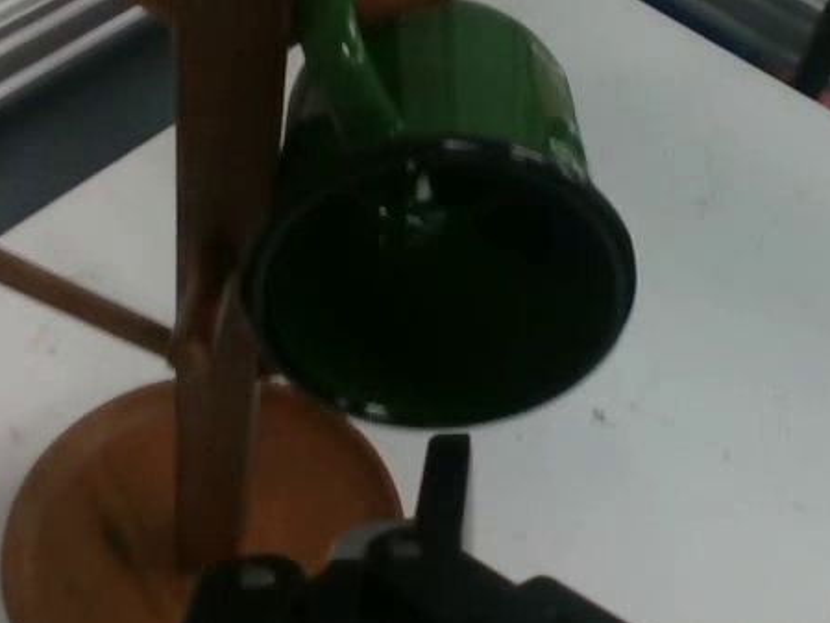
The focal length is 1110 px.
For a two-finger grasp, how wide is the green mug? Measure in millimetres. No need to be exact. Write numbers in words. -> Eighty millimetres.
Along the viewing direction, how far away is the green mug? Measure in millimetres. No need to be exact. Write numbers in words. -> Three hundred sixteen millimetres.
